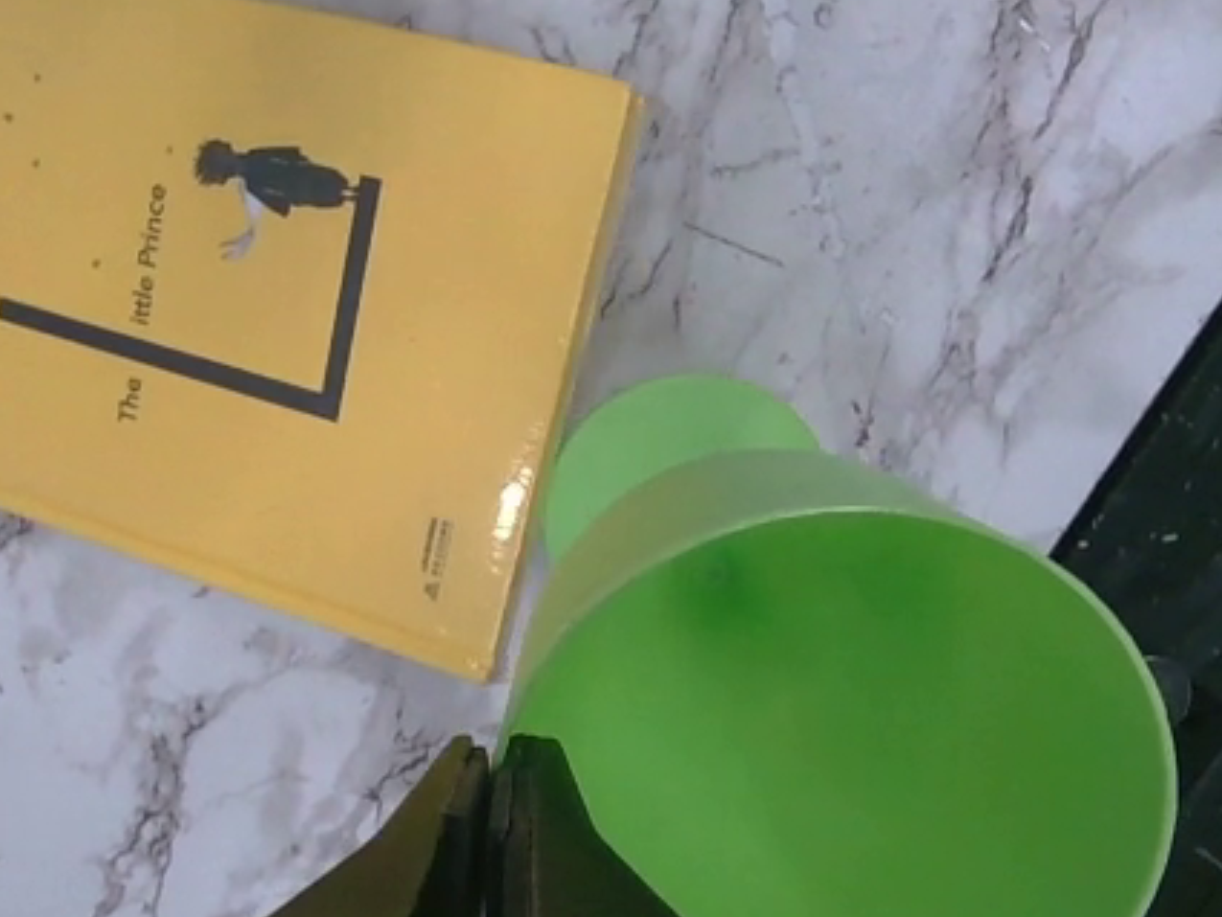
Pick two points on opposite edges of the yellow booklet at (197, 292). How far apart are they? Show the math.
True size: about 16.1 cm
Endpoints: (137, 553), (264, 4)
Size in pixels = sqrt((264 - 137)^2 + (553 - 4)^2) = 563 px
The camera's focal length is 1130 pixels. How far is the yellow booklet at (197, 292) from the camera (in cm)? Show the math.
Depth = focal length * true size / size in pixels = 1130 * 16.1 / 563 = 32.3 cm
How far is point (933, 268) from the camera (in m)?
0.334
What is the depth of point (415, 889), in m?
0.093
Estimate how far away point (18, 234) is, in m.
0.319
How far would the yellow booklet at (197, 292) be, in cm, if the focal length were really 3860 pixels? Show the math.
Depth = focal length * true size / size in pixels = 3860 * 16.1 / 563 = 110.4 cm
